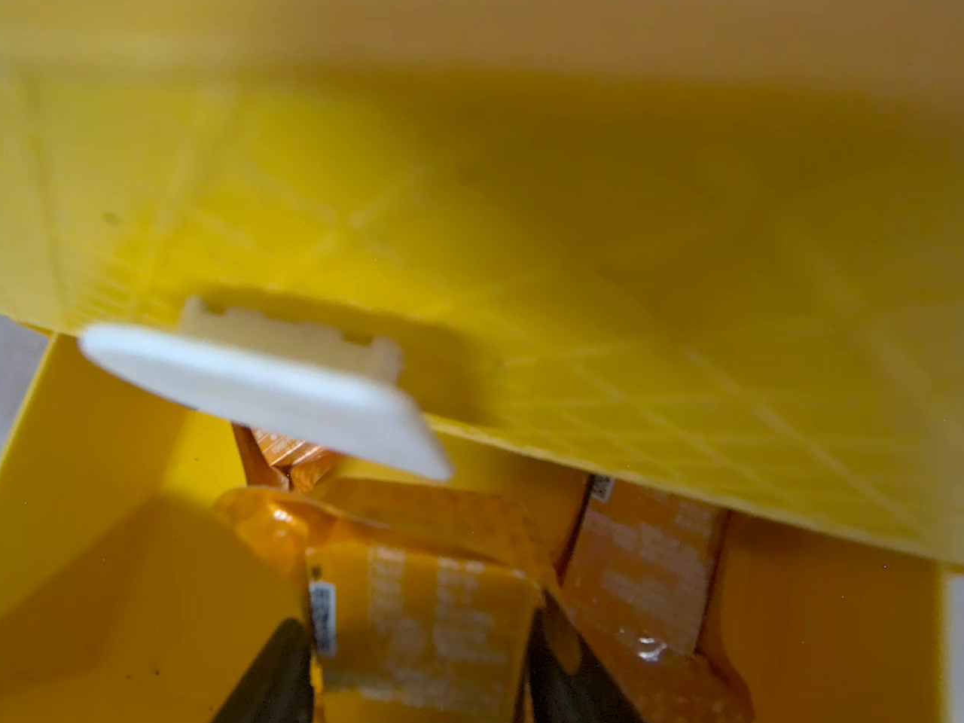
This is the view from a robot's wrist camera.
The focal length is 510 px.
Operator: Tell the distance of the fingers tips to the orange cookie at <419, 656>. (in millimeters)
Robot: 20 mm.
